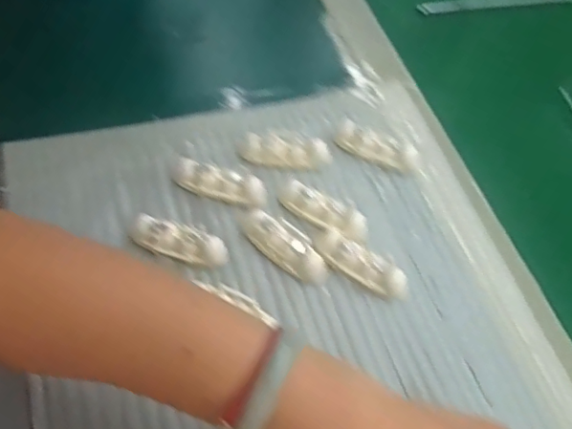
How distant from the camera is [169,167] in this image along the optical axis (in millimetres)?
403

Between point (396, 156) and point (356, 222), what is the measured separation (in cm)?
7.0

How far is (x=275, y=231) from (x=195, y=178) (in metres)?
0.071

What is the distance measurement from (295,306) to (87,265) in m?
0.148

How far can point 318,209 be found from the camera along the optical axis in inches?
15.11

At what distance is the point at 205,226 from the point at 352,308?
111mm

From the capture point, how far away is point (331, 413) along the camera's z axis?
8.44 inches

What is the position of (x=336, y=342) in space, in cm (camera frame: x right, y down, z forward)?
(3.1, 8.1, 34.8)

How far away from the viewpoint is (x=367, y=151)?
42.8cm

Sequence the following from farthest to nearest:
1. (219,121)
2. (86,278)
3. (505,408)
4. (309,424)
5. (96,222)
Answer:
1. (219,121)
2. (96,222)
3. (505,408)
4. (86,278)
5. (309,424)

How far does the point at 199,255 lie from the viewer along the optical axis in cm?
35.8

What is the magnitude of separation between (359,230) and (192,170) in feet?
0.404

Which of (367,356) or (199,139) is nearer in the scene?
(367,356)

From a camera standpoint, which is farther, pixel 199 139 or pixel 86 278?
pixel 199 139

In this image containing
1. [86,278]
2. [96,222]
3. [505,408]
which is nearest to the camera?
[86,278]

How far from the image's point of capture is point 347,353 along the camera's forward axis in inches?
13.60

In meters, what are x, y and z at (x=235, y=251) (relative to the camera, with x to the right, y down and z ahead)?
(-0.034, 0.025, 0.364)

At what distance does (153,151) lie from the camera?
0.409 metres

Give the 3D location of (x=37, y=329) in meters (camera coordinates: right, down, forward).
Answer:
(-0.112, 0.052, 0.238)

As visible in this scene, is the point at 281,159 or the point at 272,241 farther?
the point at 281,159

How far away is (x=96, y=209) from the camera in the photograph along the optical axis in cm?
38.5

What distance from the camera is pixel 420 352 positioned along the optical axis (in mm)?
355

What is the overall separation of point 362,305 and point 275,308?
0.192 feet
